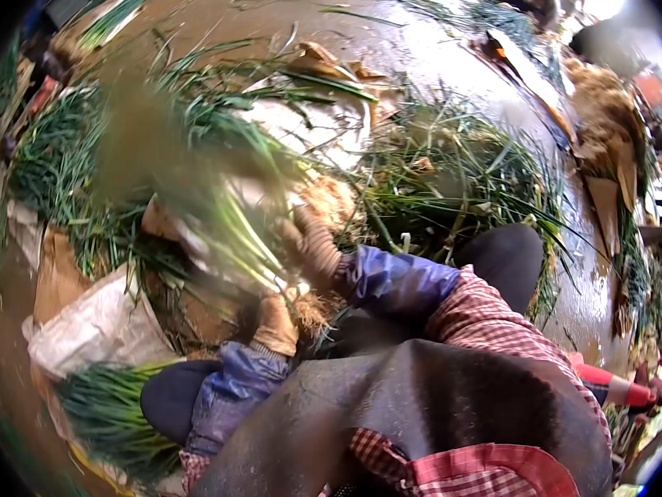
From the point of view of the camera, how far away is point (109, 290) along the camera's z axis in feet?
1.854

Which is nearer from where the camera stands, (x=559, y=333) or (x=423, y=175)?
(x=423, y=175)

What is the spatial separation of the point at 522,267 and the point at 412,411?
371mm

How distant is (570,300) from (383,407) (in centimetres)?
130.1

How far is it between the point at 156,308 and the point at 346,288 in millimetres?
639

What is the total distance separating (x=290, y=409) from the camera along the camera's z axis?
0.216m

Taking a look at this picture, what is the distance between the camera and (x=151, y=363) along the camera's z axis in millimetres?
602

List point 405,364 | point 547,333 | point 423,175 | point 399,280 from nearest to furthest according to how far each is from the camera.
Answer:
point 405,364, point 399,280, point 423,175, point 547,333

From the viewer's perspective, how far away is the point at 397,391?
0.620 feet

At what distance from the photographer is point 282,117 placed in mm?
753

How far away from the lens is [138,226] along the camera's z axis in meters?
0.643

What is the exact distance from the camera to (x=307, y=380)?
0.830ft

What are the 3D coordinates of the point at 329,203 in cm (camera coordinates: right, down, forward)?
(-0.3, -11.6, 64.5)

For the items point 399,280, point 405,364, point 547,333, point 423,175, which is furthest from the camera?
point 547,333

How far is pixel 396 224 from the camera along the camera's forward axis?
711mm

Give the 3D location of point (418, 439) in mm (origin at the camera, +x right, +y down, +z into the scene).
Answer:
(64, 141, 140)

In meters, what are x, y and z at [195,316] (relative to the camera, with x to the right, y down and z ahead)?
(-0.404, 0.202, 0.659)

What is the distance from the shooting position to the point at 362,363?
281 millimetres

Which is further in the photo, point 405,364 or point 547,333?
point 547,333

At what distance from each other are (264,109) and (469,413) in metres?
0.905

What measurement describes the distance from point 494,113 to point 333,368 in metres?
1.250

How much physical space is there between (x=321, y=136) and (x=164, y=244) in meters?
0.607
